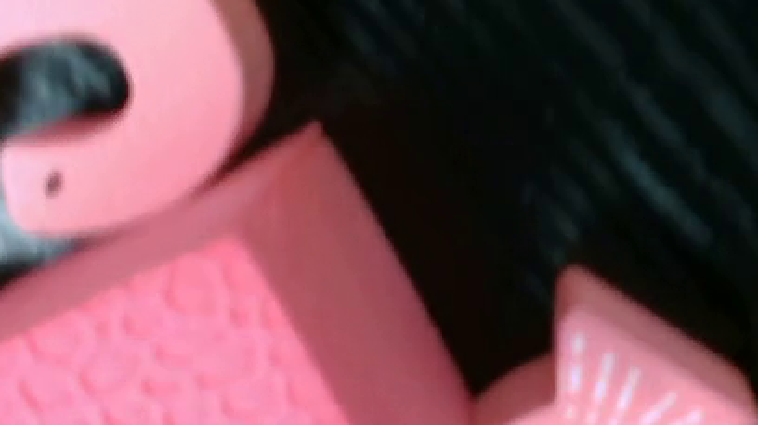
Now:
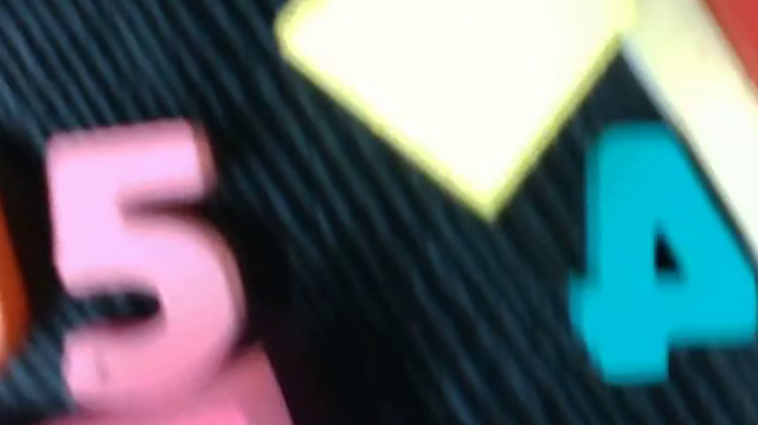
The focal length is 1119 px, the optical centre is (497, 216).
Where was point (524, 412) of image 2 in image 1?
[752, 167]
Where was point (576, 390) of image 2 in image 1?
out of view
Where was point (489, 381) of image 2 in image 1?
[688, 125]
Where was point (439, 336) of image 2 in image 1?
[596, 63]
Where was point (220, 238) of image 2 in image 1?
out of view
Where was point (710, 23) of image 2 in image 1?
out of view
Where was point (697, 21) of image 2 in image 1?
out of view
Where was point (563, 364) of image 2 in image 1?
out of view
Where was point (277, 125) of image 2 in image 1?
out of view
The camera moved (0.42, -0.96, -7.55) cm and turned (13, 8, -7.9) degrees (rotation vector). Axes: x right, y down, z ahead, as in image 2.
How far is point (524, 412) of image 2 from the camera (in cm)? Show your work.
Same point in image 1: (752, 167)
Lens distortion: small
Without the rotation = (752, 167) rotated by (-13, -8, 7.9) degrees = (581, 446)
Shift in x = 581 - 524 = 57 px
Pixels from centre = 581 - 497 = 84 px
Depth = (focal length × move right - pixels from centre × move ahead) / shift = (1119 × 0.42 - 84 × (-7.55)) / 57 = (469.98 - (-634.2)) / 57 = 1104.18 / 57 = 19.4 cm
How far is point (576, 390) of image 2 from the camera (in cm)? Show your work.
Same point in image 1: out of view, so can't triangulate
Estimated depth ≈ 19.6 cm
